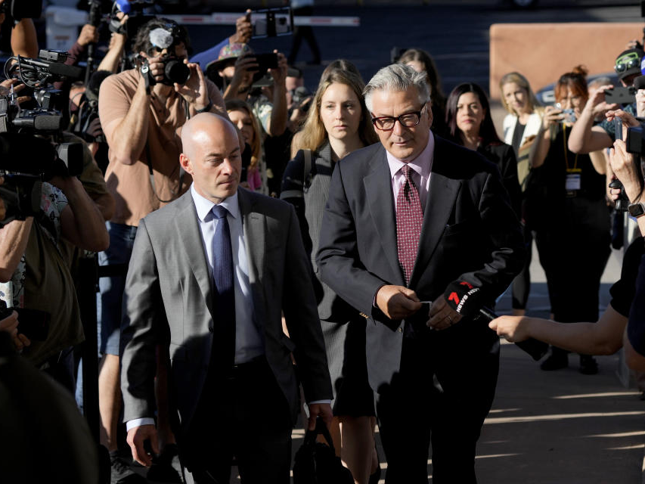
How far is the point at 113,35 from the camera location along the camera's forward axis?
7.13 m

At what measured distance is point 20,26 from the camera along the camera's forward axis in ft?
20.3

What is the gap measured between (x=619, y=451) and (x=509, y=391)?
138cm

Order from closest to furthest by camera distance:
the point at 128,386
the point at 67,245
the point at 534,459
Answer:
the point at 128,386 → the point at 67,245 → the point at 534,459

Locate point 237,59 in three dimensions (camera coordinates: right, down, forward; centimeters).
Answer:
(-66, -142, 747)

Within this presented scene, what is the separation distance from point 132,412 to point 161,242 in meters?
0.71

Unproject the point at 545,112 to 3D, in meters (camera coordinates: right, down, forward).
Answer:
(1.85, -1.08, 7.97)

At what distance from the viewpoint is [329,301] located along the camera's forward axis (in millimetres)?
5090

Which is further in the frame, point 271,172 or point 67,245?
point 271,172

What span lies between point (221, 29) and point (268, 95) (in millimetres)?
18580

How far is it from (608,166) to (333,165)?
10.2 feet

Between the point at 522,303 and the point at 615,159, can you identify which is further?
the point at 522,303

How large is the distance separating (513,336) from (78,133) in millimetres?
4185

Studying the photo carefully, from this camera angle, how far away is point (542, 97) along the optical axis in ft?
54.9

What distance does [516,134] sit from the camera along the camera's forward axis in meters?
9.06

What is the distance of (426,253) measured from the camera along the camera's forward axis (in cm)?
432

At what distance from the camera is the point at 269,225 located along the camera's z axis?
4.06 m

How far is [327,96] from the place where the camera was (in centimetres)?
538

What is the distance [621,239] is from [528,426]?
5.57 ft

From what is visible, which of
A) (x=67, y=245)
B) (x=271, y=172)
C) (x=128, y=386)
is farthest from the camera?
(x=271, y=172)

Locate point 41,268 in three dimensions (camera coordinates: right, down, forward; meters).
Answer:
(-1.28, 0.12, 4.39)

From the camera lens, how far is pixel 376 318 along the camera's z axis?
14.3 ft

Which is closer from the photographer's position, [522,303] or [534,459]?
[534,459]
